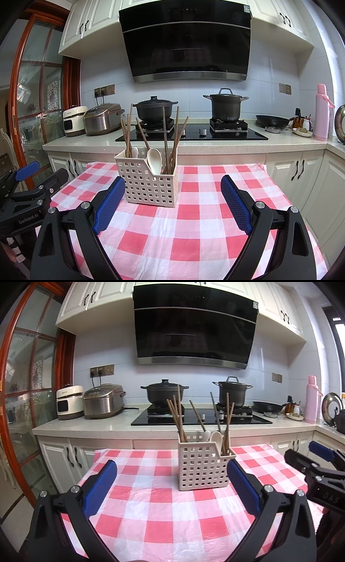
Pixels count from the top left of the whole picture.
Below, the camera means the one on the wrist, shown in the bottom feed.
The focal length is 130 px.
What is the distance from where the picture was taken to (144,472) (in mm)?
420

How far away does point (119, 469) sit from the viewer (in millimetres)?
427

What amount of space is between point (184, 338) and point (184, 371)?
0.988 ft

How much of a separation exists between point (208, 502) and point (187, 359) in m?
0.951

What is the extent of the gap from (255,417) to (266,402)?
1.989 ft

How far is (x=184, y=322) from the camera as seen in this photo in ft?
2.362

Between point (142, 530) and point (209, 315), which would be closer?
point (142, 530)

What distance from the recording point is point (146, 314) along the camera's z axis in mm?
664

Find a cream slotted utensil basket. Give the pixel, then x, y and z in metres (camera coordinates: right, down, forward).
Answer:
[203,468], at (0.079, 0.112, 0.313)

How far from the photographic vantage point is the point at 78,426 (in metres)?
0.618

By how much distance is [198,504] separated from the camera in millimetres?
281

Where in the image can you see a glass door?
(23, 403)

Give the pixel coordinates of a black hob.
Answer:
[193,420]

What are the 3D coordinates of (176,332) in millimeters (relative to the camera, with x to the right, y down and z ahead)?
(30, -645, 775)

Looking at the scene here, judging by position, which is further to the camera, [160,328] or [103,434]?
[160,328]

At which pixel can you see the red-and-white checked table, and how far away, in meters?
[163,514], 0.253 meters

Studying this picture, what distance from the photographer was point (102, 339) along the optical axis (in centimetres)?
93.8

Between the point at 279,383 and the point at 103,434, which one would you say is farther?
the point at 279,383

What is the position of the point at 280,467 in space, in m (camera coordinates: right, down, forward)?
(0.421, 0.171, 0.368)

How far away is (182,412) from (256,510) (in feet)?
2.393

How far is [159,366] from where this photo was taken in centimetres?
104.1
